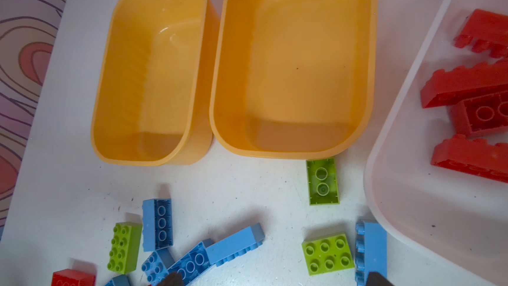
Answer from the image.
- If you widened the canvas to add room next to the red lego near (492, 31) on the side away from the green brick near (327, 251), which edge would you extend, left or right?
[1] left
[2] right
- [2]
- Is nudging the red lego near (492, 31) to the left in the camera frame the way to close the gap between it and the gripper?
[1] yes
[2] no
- [1]
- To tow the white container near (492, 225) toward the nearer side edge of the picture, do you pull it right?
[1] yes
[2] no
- [1]
